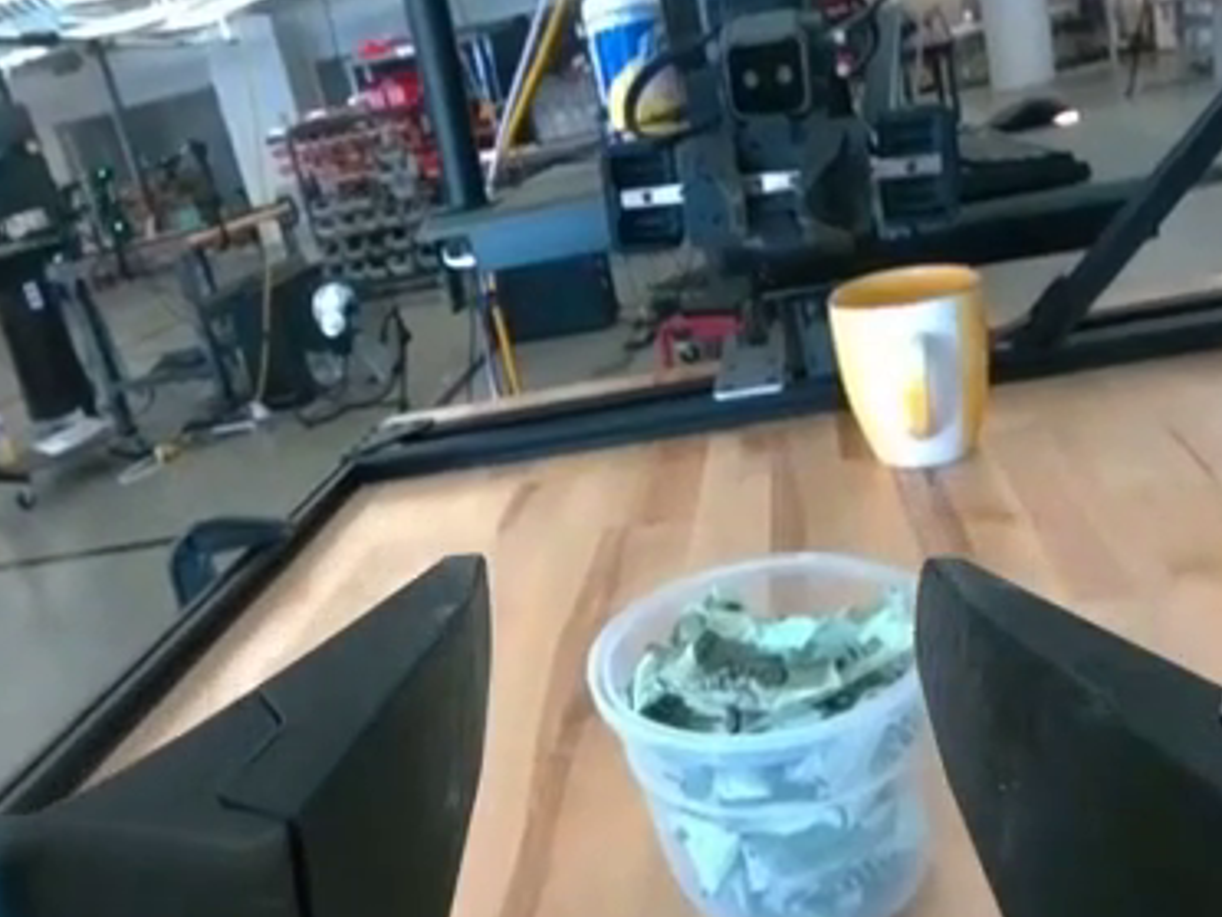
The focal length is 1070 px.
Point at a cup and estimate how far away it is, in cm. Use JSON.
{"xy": [934, 379], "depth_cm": 48.3}
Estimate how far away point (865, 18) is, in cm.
52.5
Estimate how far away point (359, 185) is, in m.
3.469
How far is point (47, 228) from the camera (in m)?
3.577
